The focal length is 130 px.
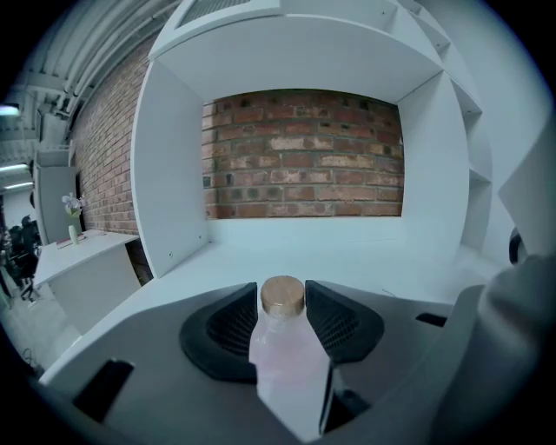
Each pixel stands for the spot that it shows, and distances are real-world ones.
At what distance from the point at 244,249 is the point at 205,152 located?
0.394 metres

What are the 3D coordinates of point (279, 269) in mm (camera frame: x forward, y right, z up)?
(273, 2, -105)

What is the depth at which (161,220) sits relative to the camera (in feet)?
0.767

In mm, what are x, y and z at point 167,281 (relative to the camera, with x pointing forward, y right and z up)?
(211, -233, -126)

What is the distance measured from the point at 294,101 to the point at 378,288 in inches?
23.29

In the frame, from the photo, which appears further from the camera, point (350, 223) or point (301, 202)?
point (301, 202)

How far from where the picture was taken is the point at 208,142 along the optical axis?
1.374ft

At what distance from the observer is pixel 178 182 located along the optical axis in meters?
0.281

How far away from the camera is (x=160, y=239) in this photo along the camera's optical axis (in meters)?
0.230

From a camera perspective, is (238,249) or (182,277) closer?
(182,277)

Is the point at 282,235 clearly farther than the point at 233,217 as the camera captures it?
No

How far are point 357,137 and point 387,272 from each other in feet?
1.479

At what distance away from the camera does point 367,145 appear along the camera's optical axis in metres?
0.392

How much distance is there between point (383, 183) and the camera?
421mm

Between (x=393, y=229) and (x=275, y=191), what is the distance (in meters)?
0.438

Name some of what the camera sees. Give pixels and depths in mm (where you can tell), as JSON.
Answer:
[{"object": "small bottle", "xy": [288, 361]}, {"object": "red brick wall", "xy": [304, 157], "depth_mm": 420}]

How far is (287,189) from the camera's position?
45.0 cm

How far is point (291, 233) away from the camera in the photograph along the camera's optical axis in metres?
0.403
